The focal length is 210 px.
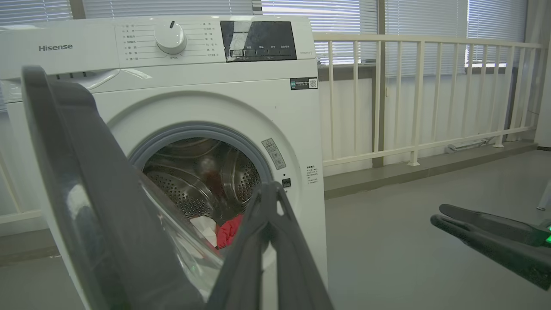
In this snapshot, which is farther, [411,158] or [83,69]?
[411,158]

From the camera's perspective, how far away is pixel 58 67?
1.087 feet

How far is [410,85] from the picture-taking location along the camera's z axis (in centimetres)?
148.4

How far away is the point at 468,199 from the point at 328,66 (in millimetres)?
1137

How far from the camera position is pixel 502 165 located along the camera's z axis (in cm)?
152.4

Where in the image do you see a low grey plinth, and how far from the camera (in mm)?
(431, 172), 1486 mm

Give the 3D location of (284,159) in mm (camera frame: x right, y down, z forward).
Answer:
(22, 19, 490)

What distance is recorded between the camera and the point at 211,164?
77.1 centimetres

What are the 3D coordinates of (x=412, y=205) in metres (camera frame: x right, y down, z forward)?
(0.773, 0.308, 1.168)

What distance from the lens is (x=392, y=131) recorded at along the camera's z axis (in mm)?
1541

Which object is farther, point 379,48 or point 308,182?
point 379,48

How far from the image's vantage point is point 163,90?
0.382 m

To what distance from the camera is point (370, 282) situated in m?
0.716

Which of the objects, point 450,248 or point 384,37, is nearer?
point 450,248

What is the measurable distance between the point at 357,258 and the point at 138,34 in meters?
0.978

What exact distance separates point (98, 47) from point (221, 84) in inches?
8.53

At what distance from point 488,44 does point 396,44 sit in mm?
879

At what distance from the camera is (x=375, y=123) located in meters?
1.486
